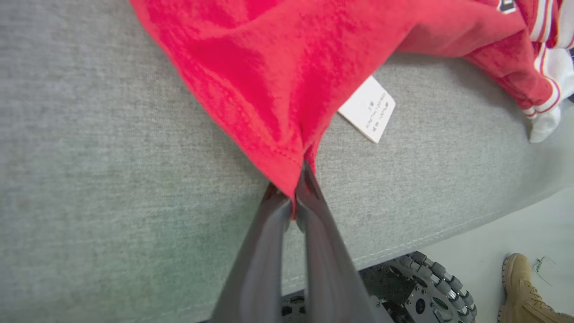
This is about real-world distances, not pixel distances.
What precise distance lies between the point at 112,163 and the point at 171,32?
50 mm

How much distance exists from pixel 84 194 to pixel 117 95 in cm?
3.5

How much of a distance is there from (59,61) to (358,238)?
14.5cm

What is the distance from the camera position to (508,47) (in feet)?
0.420

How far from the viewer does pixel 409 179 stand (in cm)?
12.9

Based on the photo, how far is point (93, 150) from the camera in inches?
2.73

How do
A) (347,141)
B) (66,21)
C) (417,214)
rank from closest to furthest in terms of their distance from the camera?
1. (66,21)
2. (347,141)
3. (417,214)

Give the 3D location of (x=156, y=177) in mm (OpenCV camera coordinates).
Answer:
(-46, 8, 77)

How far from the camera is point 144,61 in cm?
7.5

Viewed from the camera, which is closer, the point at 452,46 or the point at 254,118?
the point at 254,118

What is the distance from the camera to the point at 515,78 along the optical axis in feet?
0.485

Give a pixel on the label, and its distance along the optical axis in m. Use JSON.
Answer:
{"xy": [367, 110], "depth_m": 0.113}

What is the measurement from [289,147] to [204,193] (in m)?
0.038

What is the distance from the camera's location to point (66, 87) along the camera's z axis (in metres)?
0.066

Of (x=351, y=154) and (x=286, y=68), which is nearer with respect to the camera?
(x=286, y=68)

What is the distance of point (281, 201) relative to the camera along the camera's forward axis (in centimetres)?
7.8

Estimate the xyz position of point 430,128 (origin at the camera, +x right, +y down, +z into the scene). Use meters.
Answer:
(0.090, -0.017, 0.135)

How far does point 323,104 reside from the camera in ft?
0.312
